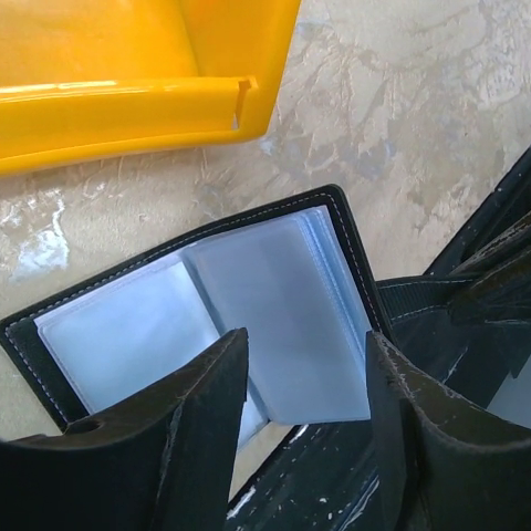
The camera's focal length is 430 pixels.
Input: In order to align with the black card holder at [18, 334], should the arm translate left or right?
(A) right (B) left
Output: (B) left
